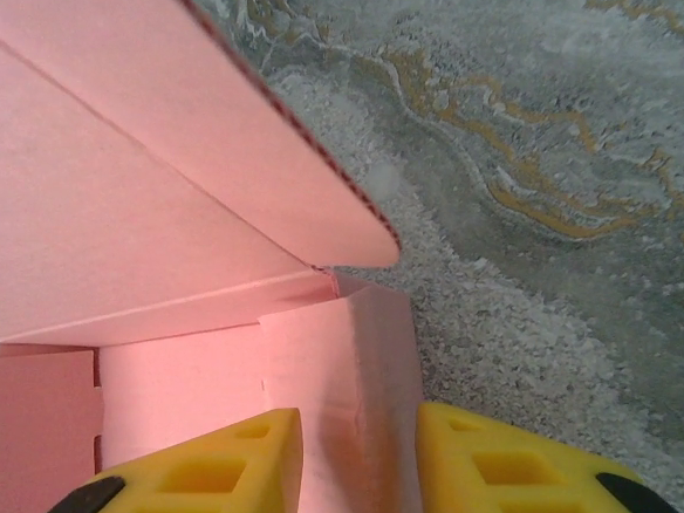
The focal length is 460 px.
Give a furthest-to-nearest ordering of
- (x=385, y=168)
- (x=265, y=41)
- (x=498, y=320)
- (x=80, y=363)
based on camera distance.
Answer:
(x=80, y=363) → (x=265, y=41) → (x=385, y=168) → (x=498, y=320)

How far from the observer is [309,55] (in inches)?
6.32

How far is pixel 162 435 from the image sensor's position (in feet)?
0.592

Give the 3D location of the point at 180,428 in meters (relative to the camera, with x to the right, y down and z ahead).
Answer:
(-0.061, 0.065, 0.175)

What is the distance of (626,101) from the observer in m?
0.104

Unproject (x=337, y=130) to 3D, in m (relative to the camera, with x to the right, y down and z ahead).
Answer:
(-0.001, -0.042, 0.151)

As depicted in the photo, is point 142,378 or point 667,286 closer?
point 667,286

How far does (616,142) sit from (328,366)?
3.31 inches

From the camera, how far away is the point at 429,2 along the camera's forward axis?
0.443ft

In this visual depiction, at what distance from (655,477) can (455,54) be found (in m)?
0.116

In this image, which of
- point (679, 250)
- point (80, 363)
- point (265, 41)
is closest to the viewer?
point (679, 250)

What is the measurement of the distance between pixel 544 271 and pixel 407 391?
0.149 feet

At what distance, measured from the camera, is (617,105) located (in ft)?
0.343

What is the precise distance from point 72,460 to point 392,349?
0.155m

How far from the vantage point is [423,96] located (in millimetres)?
134

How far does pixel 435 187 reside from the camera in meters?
0.130

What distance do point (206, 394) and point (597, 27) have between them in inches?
6.55

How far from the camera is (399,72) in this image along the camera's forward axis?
0.457 ft

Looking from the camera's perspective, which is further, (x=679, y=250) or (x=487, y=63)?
(x=487, y=63)

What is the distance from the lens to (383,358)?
4.30 inches

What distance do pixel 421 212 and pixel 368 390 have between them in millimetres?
55

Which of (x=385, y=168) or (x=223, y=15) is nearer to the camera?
(x=385, y=168)

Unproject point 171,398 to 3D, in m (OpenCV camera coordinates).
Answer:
(-0.066, 0.055, 0.179)
